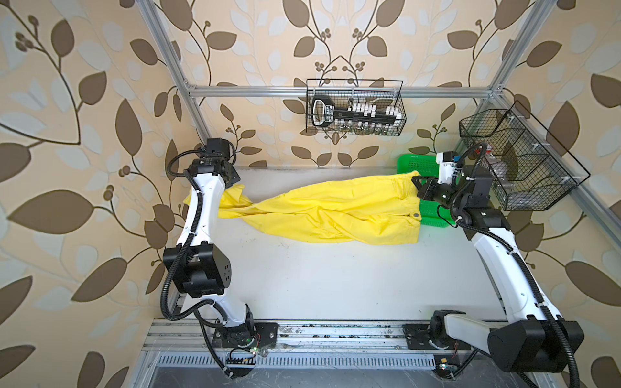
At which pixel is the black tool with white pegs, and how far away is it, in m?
(324, 112), 0.857 m
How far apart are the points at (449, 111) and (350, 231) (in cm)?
66.6
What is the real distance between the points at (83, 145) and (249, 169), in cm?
70.5
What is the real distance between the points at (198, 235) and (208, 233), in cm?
1.7
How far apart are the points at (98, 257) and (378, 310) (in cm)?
82.5
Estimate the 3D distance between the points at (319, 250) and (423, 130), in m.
0.715
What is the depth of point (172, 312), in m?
0.822
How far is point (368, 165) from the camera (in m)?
1.260
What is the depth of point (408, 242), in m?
0.924
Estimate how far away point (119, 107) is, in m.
0.648
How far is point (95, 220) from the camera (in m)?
0.583
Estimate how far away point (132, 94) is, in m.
0.697
